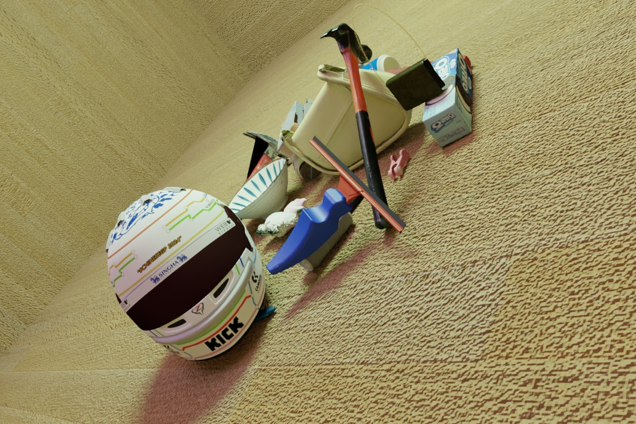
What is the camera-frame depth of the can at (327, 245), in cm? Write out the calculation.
Opposite edges: (351, 216), (304, 268)
Real size across the view ≈ 10.8 cm
Apparent size = √((351 − 304)² + (268 − 216)²) = 70 px
Focal length ≈ 550 px
Depth = focal length × real size / apparent size = 550 × 10.8 / 70 = 84.9 cm
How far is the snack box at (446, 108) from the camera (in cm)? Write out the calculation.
Opposite edges: (448, 52), (447, 145)
Real size across the view ≈ 15.0 cm
Apparent size = √((448 − 447)² + (145 − 52)²) = 93 px
Depth = focal length × real size / apparent size = 550 × 15.0 / 93 = 88.7 cm
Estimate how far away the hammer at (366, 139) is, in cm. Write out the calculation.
Opposite edges: (339, 24), (396, 227)
Real size across the view ≈ 30.9 cm
Apparent size = √((396 − 339)² + (227 − 24)²) = 211 px
Depth = focal length × real size / apparent size = 550 × 30.9 / 211 = 80.5 cm
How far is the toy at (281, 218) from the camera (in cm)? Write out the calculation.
Opposite edges: (265, 234), (305, 198)
Real size across the view ≈ 10.2 cm
Apparent size = √((305 − 265)² + (234 − 198)²) = 54 px
Depth = focal length × real size / apparent size = 550 × 10.2 / 54 = 103.9 cm
